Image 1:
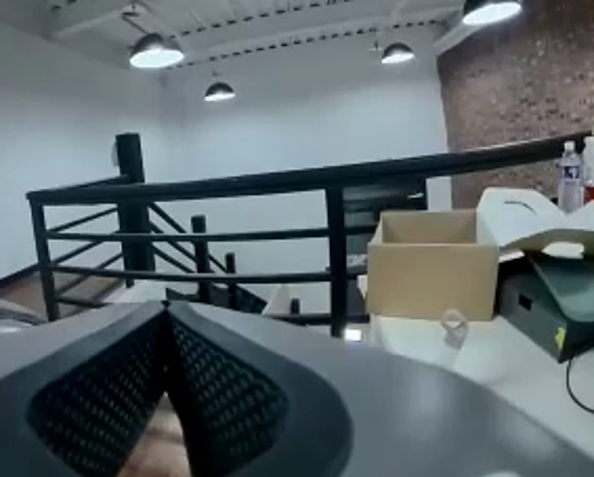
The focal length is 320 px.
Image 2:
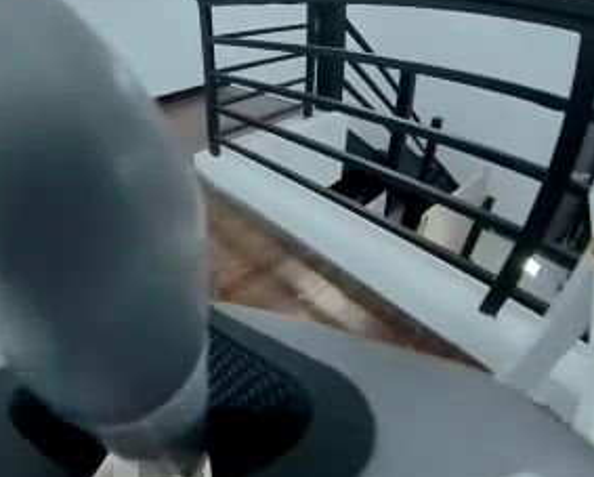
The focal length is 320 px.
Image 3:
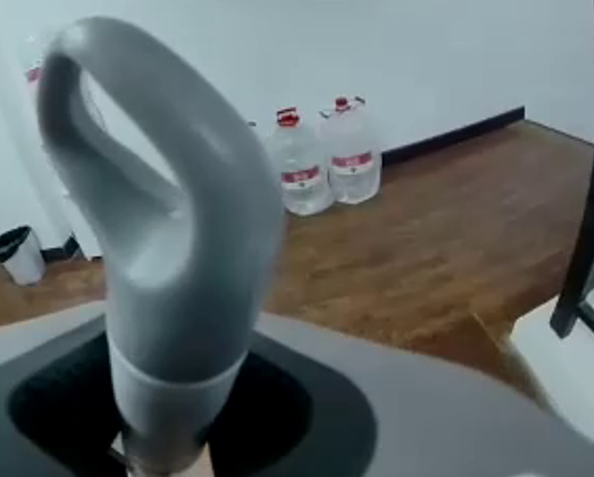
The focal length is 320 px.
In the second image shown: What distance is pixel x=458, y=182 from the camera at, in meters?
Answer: 5.46 meters.
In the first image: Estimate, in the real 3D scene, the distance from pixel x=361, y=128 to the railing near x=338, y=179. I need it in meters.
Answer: 5.29 meters.
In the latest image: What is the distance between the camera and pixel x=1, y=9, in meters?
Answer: 0.89 meters.
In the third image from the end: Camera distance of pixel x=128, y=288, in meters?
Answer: 2.24 meters.
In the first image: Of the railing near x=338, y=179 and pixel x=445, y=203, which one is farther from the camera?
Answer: Pixel x=445, y=203.
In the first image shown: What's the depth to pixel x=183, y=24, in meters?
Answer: 3.61 meters.
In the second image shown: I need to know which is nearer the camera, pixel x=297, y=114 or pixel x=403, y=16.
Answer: Pixel x=297, y=114.
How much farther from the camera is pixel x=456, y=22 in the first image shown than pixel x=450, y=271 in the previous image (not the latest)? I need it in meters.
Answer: 3.64 meters.
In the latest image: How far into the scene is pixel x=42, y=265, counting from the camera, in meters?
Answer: 1.54 meters.
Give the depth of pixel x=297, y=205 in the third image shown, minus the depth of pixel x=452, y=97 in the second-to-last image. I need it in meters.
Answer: -3.20 meters.
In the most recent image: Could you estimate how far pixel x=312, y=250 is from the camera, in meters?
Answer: 1.49 meters.
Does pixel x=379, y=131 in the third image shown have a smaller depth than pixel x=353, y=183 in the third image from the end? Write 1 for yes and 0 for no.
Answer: 0
